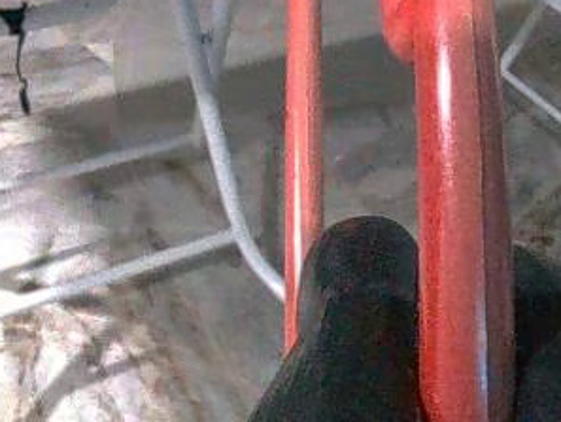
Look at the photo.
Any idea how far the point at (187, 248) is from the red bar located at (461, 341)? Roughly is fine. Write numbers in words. Eighty-eight centimetres.
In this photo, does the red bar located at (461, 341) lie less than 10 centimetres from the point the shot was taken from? Yep.
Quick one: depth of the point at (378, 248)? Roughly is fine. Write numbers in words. Eight centimetres.
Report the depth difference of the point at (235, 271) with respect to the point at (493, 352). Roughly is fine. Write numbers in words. One hundred one centimetres.
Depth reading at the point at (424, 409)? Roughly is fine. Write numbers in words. Six centimetres.
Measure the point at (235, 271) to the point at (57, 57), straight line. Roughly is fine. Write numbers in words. Sixty-four centimetres.
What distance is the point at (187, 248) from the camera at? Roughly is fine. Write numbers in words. Ninety-three centimetres.
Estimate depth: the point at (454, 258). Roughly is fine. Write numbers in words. Six centimetres.
